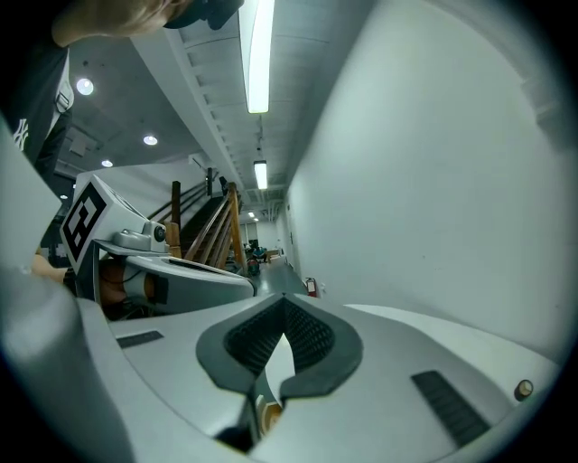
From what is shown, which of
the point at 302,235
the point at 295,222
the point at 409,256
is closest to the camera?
the point at 409,256

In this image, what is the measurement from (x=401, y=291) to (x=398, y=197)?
17.94 inches

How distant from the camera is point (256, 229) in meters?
4.644

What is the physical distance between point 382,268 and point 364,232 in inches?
9.70

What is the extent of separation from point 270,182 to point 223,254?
2091 mm

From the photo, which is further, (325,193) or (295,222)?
(295,222)

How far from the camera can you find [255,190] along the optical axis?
3477 mm

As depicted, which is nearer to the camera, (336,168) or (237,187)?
(336,168)

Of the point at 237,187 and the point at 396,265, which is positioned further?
the point at 237,187

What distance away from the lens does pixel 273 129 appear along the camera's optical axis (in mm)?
1644

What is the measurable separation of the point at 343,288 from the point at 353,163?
1042 millimetres

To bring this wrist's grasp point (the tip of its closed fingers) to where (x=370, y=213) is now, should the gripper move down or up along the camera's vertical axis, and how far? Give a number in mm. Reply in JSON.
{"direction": "up", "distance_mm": 136}

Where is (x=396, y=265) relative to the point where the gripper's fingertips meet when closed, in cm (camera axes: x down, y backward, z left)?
(13.4, -46.0, -54.3)

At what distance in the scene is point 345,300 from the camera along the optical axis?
1.103 meters

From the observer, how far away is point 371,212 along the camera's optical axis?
725mm

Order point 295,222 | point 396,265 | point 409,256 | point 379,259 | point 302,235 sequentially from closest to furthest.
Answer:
point 409,256 < point 396,265 < point 379,259 < point 302,235 < point 295,222

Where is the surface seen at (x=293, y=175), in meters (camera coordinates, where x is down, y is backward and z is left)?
(-0.981, -2.477, -0.104)

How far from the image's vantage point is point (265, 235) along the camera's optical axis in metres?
4.643

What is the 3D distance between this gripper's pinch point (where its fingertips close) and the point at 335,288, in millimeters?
1416

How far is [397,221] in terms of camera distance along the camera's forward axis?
544 millimetres

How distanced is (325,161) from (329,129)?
0.954 feet

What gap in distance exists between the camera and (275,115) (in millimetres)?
1389

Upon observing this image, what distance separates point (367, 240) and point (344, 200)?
36.8 centimetres

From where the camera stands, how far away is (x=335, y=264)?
4.175 feet

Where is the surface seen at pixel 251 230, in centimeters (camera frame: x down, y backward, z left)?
(7.3, -454.0, 125.2)

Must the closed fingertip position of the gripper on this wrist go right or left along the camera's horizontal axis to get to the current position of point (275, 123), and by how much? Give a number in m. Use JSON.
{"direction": "left", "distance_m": 0.157}

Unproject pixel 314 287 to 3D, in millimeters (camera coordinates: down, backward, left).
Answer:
(844, -1844, -375)
